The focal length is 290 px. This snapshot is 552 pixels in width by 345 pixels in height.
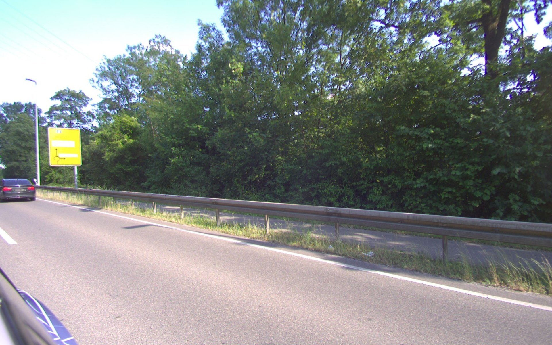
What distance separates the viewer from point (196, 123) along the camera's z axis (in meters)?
16.2

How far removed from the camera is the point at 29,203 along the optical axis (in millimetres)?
16923

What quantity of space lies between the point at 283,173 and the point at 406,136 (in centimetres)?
492

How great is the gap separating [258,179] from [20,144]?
66570 millimetres

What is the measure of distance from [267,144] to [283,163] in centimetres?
105

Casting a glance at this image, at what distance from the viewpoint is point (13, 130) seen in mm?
56188

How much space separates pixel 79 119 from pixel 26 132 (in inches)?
871

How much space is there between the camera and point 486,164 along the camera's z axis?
21.9 ft

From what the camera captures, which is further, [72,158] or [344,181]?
[72,158]

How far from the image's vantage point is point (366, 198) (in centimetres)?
1020

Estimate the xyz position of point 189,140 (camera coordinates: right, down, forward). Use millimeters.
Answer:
(-4690, -1729, 16344)

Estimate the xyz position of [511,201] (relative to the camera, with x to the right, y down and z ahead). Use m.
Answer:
(5.76, 0.70, 6.88)

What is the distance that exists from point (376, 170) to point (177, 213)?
25.7 ft

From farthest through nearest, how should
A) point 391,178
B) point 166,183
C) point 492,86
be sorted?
point 166,183 → point 391,178 → point 492,86

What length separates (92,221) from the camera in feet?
31.1

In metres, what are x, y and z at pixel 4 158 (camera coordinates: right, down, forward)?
(-58.93, -2.84, 63.16)

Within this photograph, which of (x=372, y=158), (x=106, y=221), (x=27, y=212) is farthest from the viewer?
(x=27, y=212)

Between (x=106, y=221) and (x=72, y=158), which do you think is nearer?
(x=106, y=221)

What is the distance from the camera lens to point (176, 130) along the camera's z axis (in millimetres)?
16318

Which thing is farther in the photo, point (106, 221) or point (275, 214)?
point (106, 221)

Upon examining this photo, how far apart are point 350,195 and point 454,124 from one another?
3.69 metres

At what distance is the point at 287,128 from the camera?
11903 mm

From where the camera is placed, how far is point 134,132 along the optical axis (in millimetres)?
21799
